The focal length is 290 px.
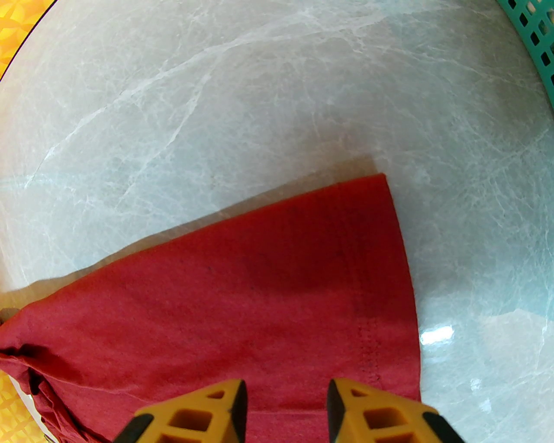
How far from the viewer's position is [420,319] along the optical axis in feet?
0.375

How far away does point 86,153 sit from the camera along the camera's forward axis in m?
0.148

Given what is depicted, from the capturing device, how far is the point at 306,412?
135mm

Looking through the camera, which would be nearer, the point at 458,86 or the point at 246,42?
the point at 458,86

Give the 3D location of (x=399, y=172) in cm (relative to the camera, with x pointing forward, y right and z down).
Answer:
(10.7, 4.9, -2.5)

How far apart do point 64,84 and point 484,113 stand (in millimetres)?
265

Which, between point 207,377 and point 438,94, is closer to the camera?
point 438,94

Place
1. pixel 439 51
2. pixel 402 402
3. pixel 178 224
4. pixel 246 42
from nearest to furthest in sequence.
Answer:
pixel 402 402 < pixel 439 51 < pixel 246 42 < pixel 178 224

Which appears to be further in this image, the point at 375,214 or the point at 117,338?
the point at 117,338

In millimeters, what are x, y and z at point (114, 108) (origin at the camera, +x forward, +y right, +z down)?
(137, -95, -75)

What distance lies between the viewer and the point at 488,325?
0.105 m

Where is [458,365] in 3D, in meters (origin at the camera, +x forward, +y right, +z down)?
(0.112, 0.091, 0.065)

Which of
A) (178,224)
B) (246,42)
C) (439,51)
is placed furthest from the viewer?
(178,224)

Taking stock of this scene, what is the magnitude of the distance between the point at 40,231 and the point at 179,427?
21.6 cm

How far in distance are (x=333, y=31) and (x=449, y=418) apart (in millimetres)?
210

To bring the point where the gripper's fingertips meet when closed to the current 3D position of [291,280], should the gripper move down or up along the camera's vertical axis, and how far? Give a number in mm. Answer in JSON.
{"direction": "up", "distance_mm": 30}

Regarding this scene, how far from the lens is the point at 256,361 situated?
134mm

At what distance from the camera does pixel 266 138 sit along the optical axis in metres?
0.118

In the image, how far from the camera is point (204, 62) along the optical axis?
0.390 ft

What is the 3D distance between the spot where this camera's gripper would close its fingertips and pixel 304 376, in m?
0.046

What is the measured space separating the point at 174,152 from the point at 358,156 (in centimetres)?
8.5

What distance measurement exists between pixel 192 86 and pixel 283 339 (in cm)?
12.8

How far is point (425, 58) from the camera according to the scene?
0.093 meters

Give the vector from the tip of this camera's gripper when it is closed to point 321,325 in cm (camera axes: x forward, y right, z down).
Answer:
(3.2, 1.8, -1.0)

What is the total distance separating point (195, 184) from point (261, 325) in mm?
72

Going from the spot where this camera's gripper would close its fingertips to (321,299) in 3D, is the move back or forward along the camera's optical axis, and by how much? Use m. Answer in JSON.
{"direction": "forward", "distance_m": 0.030}

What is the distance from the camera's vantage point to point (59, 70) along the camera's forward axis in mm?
148
